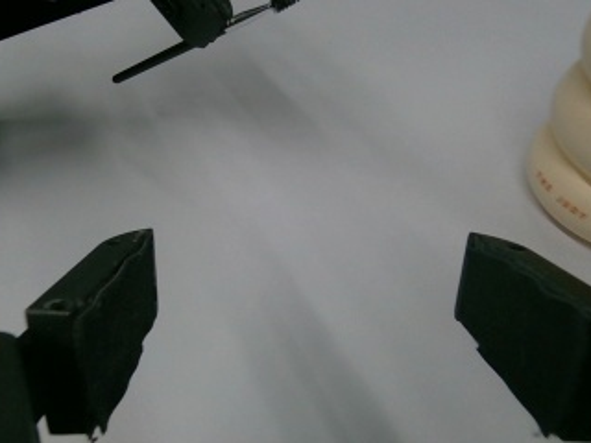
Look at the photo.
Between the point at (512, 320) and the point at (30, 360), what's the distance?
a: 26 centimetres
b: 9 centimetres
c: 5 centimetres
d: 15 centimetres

b

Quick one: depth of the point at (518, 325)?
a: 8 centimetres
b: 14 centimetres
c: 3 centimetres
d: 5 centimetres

a

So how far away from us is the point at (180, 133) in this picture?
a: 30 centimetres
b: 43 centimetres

a

